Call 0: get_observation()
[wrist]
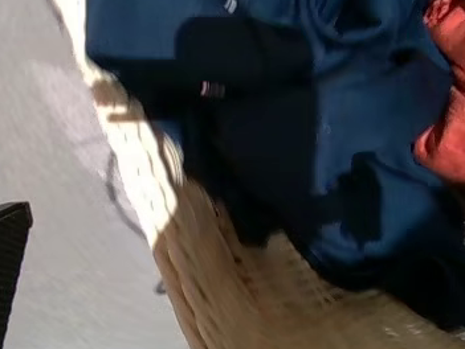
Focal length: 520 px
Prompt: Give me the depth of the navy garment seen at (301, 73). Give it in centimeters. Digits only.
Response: 18.9

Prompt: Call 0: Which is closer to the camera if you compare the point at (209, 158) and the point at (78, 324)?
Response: point at (209, 158)

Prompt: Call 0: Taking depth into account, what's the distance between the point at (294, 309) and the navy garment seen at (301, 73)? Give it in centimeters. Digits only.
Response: 11.2

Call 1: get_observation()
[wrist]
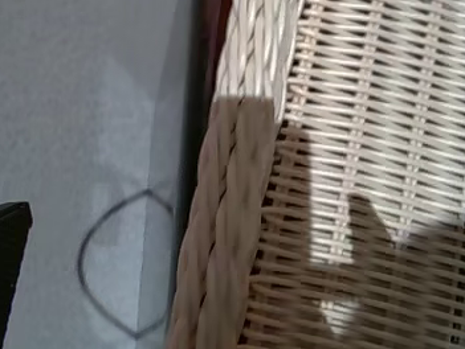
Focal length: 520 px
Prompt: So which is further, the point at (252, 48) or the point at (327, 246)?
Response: point at (327, 246)

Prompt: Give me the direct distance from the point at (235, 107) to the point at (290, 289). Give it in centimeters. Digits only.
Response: 7.7

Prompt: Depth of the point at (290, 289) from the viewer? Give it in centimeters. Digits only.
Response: 19.2

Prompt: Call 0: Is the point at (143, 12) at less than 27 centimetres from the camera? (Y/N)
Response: Y.

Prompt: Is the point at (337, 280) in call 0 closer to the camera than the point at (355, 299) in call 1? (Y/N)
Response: N.

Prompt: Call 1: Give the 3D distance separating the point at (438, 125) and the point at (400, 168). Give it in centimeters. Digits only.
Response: 2.5

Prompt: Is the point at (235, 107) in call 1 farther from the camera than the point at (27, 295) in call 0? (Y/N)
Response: N.

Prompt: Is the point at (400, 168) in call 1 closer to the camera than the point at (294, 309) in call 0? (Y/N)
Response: Y.

